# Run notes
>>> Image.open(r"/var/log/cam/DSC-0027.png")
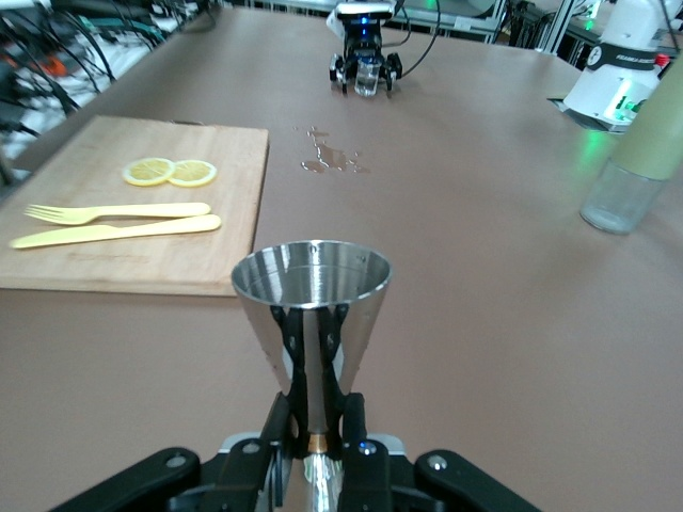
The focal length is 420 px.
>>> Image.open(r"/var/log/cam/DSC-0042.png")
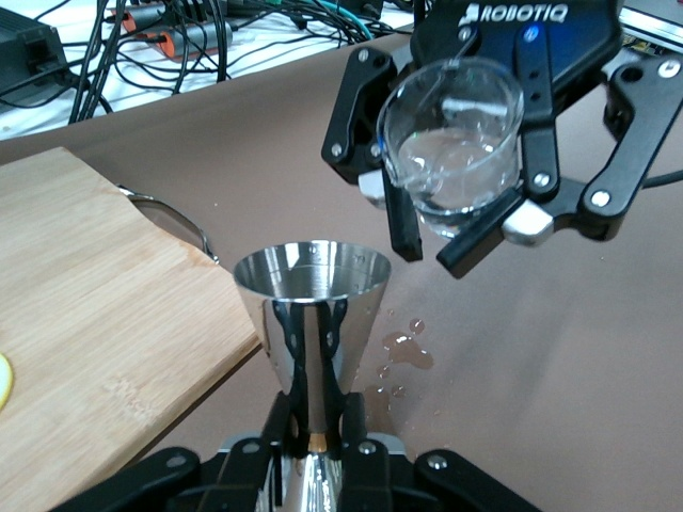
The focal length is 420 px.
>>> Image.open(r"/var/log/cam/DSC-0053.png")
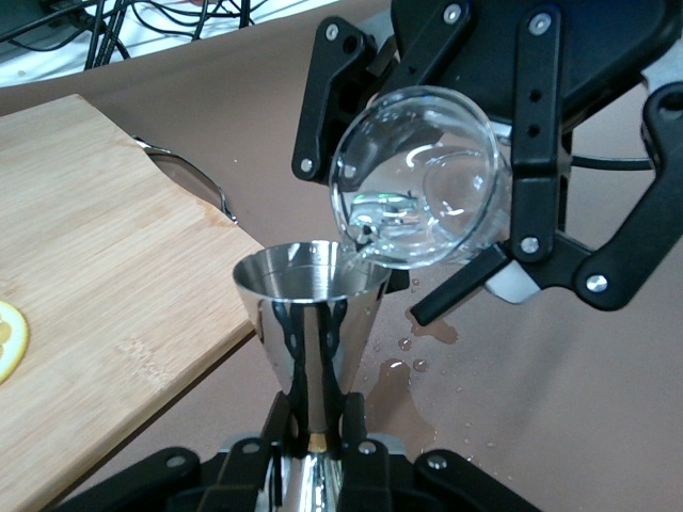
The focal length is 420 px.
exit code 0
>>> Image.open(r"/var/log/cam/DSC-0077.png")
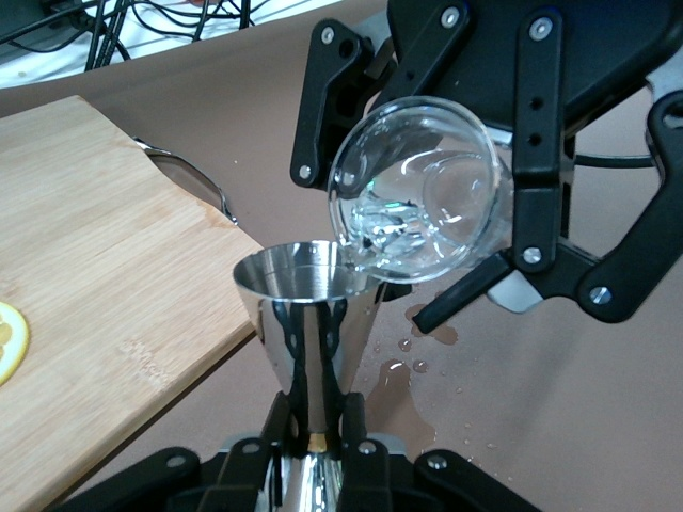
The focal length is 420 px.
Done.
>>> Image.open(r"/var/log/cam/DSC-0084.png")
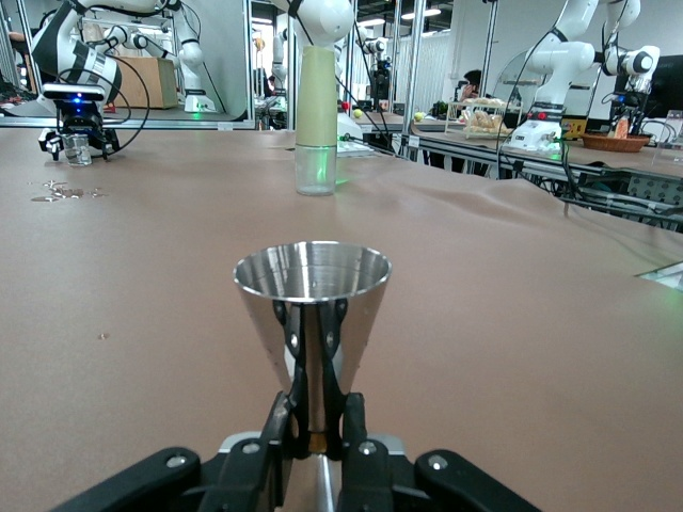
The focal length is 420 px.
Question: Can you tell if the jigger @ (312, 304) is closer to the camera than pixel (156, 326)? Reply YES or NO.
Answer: YES

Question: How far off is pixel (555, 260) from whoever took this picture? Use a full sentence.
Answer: The camera depth at pixel (555, 260) is 48.1 centimetres.

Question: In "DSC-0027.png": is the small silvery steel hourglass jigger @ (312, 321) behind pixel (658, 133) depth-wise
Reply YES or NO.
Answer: NO

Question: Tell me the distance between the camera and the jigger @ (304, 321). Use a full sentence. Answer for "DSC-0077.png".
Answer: The jigger @ (304, 321) sits 11.0 centimetres from the camera.

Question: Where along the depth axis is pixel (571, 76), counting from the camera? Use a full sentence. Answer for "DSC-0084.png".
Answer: The z-distance from the camera to pixel (571, 76) is 157.5 centimetres.

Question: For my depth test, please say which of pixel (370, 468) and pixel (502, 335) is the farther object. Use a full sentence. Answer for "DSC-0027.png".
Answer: Between pixel (370, 468) and pixel (502, 335), the more distant from the lens is pixel (502, 335).

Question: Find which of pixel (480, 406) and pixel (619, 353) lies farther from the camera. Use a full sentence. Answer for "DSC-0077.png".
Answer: Between pixel (480, 406) and pixel (619, 353), the more distant from the lens is pixel (619, 353).

